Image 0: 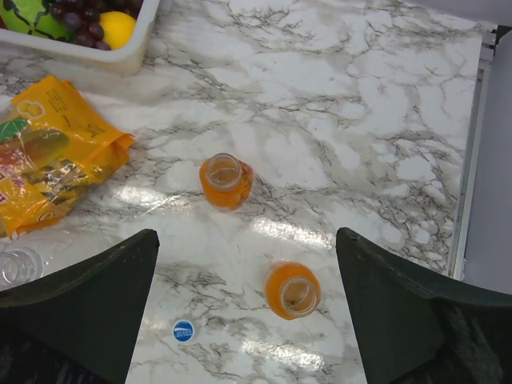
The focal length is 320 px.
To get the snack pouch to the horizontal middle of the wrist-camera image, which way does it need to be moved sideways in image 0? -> Right.
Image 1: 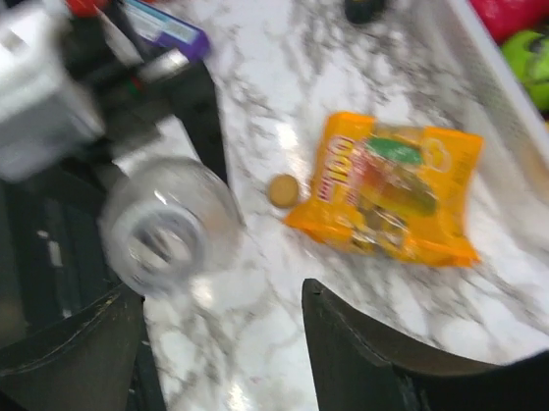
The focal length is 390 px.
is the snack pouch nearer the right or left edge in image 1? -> Right.
